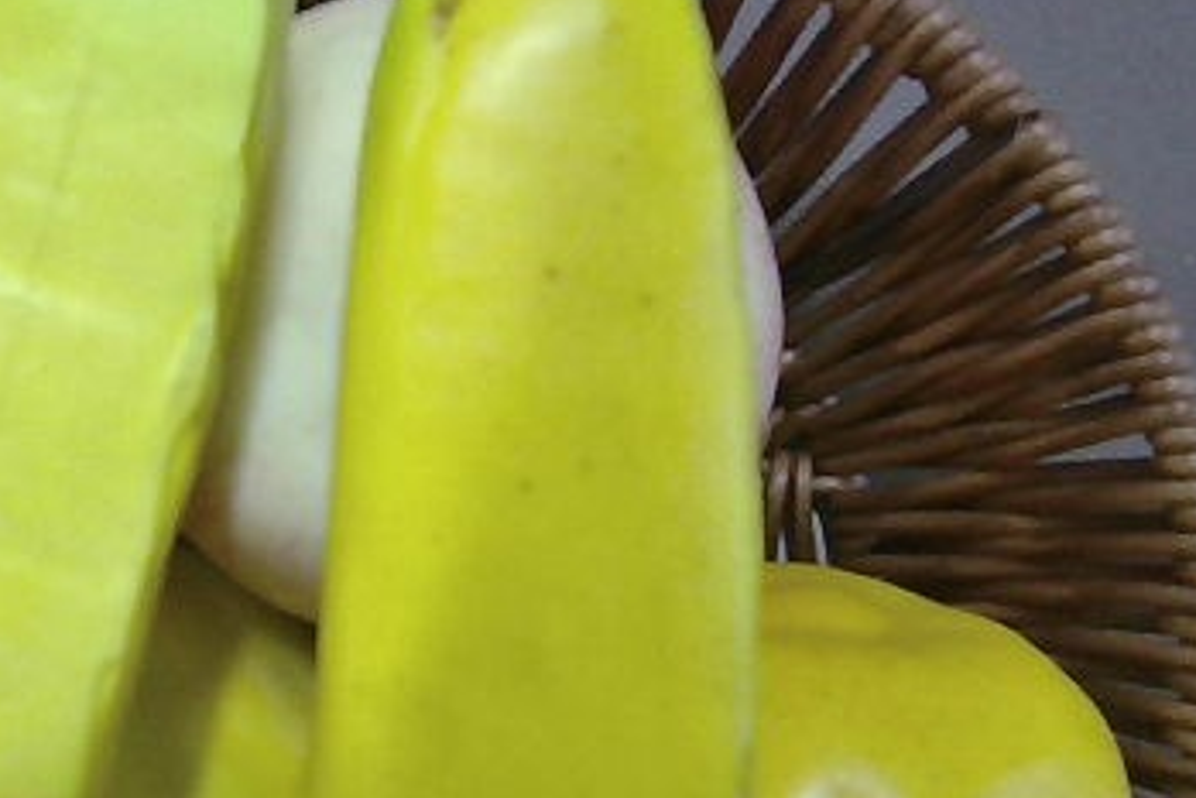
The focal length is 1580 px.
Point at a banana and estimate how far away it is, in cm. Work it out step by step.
Pixel: (546, 546)
Edges: (333, 535), (757, 560)
Span in pixels = √((757 - 333)² + (560 - 535)²) = 425 px
Physical span ≈ 3.5 cm
Depth = focal length · physical span / span in pixels = 1580 · 3.5 / 425 = 13.0 cm
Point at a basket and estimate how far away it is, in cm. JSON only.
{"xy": [995, 433], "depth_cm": 20.5}
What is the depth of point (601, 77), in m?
0.130
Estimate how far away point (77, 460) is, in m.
0.135
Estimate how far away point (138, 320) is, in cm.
13.7
